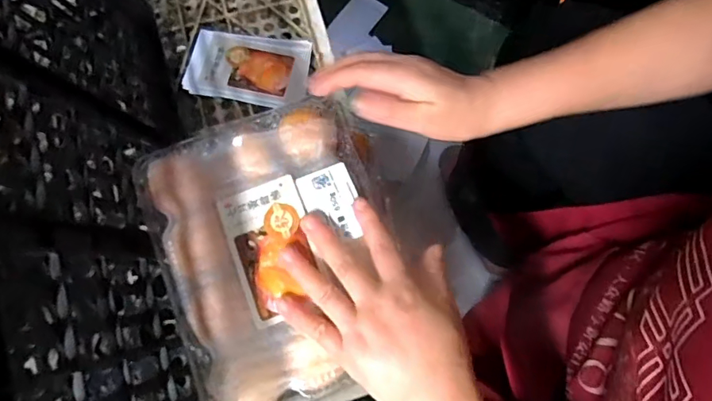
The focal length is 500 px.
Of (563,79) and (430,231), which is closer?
(563,79)

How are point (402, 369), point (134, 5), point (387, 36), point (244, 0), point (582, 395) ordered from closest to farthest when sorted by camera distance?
point (402, 369), point (582, 395), point (134, 5), point (244, 0), point (387, 36)

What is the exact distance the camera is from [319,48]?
57.0 cm

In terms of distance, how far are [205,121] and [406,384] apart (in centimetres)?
36.5

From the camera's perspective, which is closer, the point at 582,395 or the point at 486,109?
the point at 486,109

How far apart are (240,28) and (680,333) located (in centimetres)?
51.3

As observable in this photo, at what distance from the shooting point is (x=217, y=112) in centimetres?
55.5

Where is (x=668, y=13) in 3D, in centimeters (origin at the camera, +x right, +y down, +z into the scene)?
(22.7, -13.6, 33.8)

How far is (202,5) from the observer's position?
1.908 feet

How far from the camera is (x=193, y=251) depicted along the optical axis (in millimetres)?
383

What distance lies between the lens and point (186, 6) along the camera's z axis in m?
0.585

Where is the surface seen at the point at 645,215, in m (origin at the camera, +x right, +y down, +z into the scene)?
(0.266, 0.014, 0.443)

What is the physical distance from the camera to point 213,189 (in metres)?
0.392

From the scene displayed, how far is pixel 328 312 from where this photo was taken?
355 mm

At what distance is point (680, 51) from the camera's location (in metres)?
0.333

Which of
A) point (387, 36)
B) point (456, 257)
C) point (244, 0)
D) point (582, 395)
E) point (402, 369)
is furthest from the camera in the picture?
point (387, 36)

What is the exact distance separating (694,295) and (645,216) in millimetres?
215

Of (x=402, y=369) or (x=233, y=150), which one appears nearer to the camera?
(x=402, y=369)

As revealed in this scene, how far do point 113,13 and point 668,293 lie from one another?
20.25 inches

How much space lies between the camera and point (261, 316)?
36.7 cm

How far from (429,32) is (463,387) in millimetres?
737

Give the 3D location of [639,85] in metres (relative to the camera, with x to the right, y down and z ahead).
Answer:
(0.214, -0.087, 0.357)

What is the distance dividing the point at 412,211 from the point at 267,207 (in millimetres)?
452
